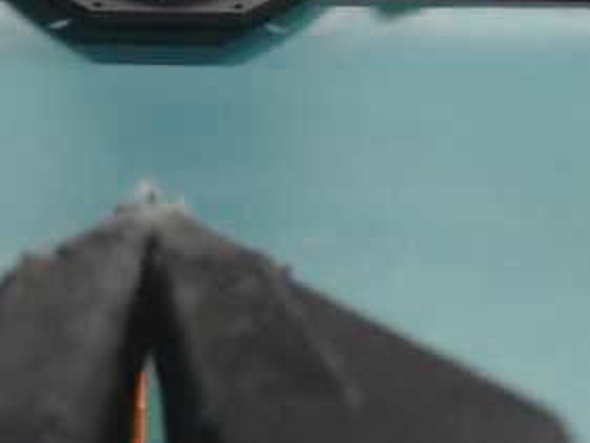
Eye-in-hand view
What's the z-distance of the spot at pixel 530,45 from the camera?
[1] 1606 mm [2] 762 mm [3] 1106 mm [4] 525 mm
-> [2]
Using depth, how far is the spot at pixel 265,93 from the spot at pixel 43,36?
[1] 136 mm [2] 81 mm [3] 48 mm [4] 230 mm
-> [1]
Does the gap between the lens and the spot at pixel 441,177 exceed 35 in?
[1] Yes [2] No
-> [2]
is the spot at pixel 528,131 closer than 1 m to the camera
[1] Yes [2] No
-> [1]
